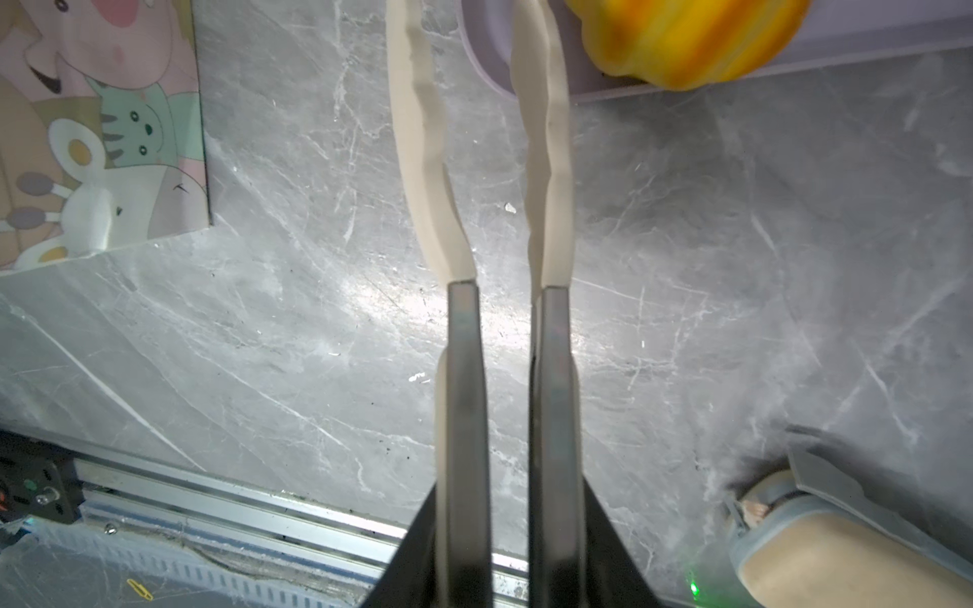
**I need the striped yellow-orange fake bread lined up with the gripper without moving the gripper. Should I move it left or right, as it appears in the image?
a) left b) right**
a) left

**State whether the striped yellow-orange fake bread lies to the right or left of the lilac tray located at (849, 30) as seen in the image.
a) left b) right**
a) left

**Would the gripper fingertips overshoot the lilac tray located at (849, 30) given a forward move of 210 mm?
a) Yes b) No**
a) Yes

